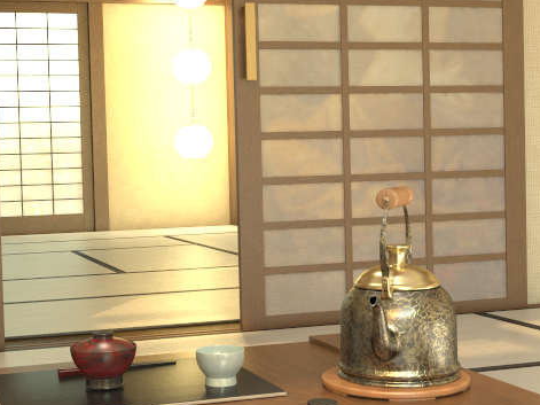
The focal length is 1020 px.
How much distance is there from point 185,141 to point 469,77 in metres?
5.37

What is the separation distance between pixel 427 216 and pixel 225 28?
20.7ft

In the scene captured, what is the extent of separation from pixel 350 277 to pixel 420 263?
1.07ft

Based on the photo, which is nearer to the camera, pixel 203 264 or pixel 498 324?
pixel 498 324

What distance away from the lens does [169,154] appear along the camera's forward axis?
10133 millimetres

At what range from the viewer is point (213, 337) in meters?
3.88

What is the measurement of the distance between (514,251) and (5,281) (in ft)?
9.57

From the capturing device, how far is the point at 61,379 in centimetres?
158

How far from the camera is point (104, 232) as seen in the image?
964 centimetres

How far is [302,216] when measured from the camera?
4.14 meters

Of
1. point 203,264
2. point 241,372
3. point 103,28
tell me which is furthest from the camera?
point 103,28

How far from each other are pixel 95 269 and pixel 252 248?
8.45 ft

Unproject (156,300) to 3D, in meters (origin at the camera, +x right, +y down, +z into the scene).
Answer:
(-0.55, 0.48, 4.94)

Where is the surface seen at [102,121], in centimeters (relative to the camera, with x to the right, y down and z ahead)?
(-163, -79, 983)

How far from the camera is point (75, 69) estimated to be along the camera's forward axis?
9773mm

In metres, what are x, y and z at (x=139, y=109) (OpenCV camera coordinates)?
(-1.30, -0.92, 10.01)

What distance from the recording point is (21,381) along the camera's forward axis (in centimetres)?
156

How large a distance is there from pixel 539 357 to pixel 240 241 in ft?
4.03

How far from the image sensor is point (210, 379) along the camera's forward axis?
4.97 ft

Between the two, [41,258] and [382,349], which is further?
[41,258]

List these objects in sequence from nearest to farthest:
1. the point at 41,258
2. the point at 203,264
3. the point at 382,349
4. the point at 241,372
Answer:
the point at 382,349
the point at 241,372
the point at 203,264
the point at 41,258

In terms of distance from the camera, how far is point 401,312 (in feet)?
4.79

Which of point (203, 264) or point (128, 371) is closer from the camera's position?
point (128, 371)
